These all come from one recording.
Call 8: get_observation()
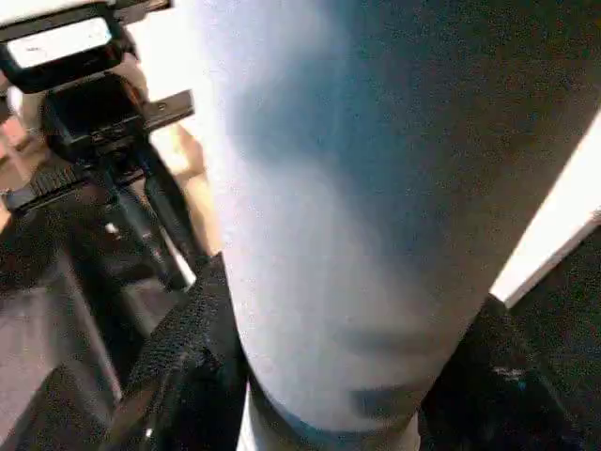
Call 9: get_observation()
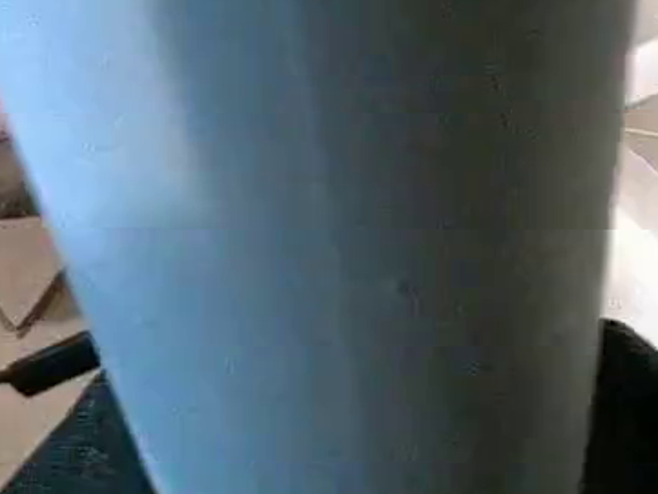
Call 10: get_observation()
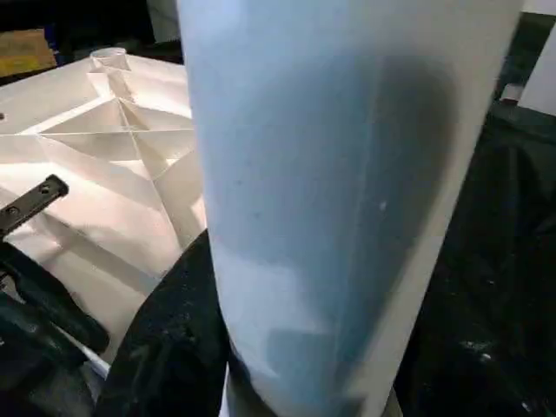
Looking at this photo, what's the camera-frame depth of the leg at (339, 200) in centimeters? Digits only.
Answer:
4.6
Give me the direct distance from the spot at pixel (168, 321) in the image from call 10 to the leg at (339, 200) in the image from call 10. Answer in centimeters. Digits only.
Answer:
4.0
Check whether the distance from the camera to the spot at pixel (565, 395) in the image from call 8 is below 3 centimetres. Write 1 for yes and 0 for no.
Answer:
0
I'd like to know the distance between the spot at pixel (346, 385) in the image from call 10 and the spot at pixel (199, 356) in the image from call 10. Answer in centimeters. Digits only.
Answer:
2.9
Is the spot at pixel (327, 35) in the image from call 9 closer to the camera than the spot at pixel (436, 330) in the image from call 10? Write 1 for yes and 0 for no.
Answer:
1
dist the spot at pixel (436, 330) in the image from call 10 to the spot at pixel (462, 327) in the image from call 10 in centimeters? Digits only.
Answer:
0.5
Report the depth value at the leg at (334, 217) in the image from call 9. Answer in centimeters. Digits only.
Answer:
4.5
